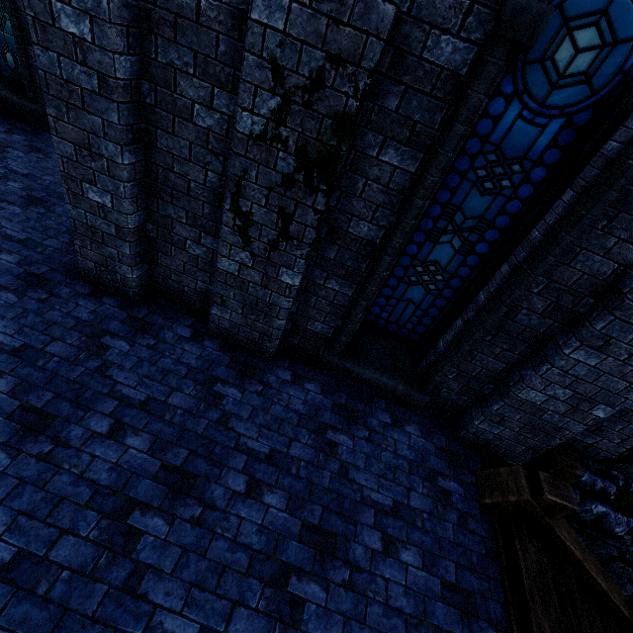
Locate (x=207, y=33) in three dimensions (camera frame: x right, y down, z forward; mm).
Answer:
(-914, -2369, 2646)

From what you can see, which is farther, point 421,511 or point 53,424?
point 421,511

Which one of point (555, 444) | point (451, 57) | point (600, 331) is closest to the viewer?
point (451, 57)

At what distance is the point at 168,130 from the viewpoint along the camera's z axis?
3201 mm

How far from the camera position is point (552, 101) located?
2.70 metres

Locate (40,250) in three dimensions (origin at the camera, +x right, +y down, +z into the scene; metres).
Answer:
(-4.01, -0.95, 4.59)

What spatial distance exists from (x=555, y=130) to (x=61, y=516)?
5366mm

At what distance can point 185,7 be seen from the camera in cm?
258

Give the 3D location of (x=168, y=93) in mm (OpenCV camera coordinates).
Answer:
(-1401, -2113, 2998)

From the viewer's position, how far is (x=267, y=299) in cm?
381

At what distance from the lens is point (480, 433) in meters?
4.29

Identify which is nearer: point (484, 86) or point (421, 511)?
point (484, 86)

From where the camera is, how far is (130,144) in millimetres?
3184

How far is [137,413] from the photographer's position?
3.39m

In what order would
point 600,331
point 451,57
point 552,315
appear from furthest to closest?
point 552,315, point 600,331, point 451,57

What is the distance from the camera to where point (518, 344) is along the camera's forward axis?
3662 millimetres

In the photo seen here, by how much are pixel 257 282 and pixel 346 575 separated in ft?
10.0

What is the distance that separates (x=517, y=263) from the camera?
3.08 meters

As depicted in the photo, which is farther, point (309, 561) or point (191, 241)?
point (191, 241)

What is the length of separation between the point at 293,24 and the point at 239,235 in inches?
70.5

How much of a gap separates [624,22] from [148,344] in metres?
5.37

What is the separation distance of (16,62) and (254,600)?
407 inches

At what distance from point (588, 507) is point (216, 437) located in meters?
5.12
